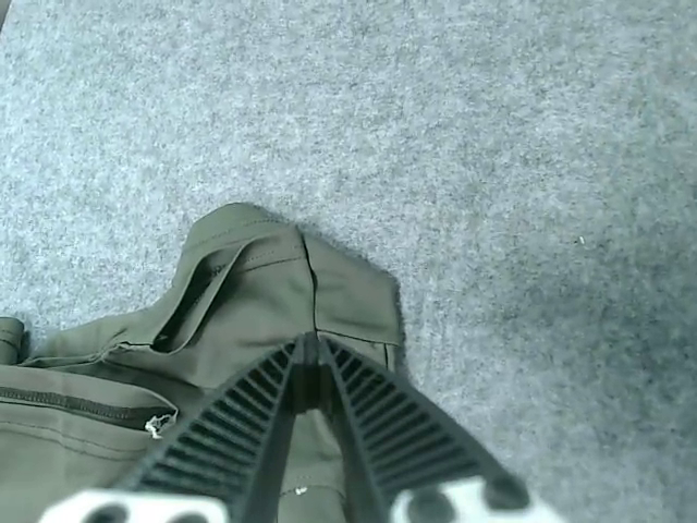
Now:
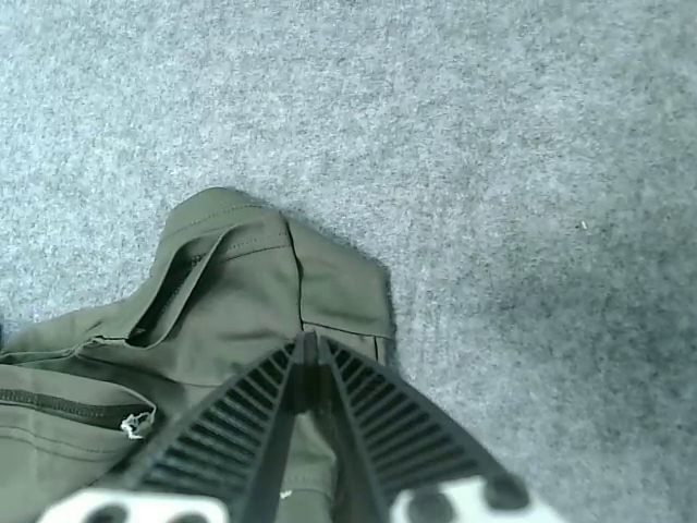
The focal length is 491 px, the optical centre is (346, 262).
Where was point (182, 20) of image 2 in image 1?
[204, 46]
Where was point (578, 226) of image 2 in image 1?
[577, 241]
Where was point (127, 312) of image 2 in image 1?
[151, 319]
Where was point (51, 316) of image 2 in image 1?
[77, 323]
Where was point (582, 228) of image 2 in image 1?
[580, 243]
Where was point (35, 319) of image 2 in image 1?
[62, 326]
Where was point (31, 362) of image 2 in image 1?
[59, 366]
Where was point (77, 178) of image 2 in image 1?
[104, 193]
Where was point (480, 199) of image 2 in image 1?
[484, 215]
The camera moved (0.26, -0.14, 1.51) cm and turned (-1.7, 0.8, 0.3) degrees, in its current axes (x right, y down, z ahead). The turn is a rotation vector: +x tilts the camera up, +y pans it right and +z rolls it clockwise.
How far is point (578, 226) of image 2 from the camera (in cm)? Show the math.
In image 1: (577, 241)
Lens distortion: small
Corrected for the turn = (577, 241) rotated by (1.7, -0.8, -0.3) degrees = (569, 225)
Shift in x = 569 - 578 = -9 px, too small to triangulate
Depth ≈ 21.6 cm
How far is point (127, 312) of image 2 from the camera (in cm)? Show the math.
In image 1: (151, 319)
Lens distortion: small
Corrected for the turn = (151, 319) rotated by (1.7, -0.8, -0.3) degrees = (144, 306)
Shift in x = 144 - 127 = 17 px
Pixels from centre = 144 - 346 = -202 px
Depth = (focal length · move right - pixels from centre · move ahead) / shift = (491 · 0.26 - (-202) · 1.51) / 17 = (127.66 - (-305.02)) / 17 = 432.68 / 17 = 25.5 cm
